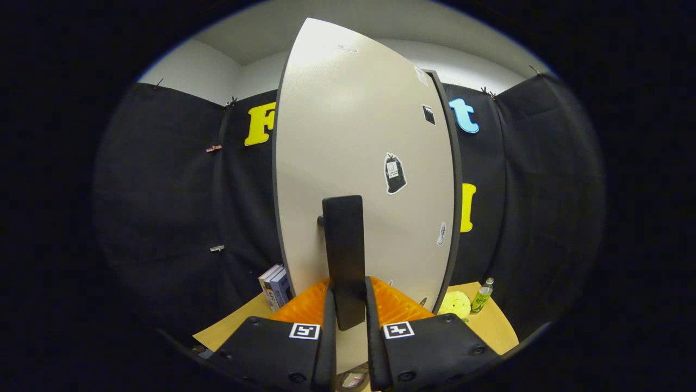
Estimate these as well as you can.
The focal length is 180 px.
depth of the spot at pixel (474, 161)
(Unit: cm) It's 87.1 centimeters away.
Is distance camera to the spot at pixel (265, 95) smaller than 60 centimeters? No.
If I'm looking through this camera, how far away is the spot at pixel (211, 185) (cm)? Its depth is about 89.6 centimeters.
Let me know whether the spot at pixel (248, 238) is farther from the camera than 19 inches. Yes.
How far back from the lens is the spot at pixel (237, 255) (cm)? Roughly 99.0 centimeters.
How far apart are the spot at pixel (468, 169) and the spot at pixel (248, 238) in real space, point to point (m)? ~1.441 meters
